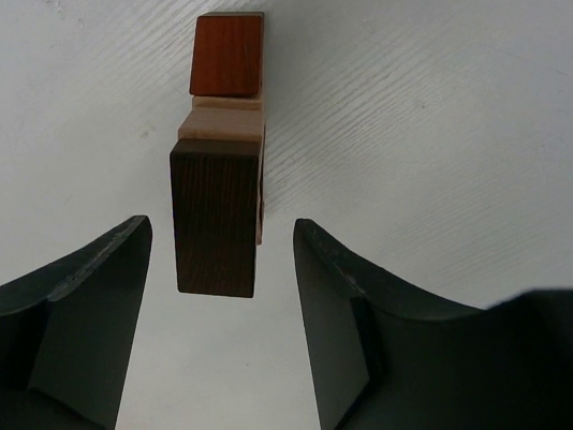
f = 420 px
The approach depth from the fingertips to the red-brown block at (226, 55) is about 7cm.
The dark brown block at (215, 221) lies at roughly 15cm from the camera.
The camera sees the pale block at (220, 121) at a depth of 16cm.
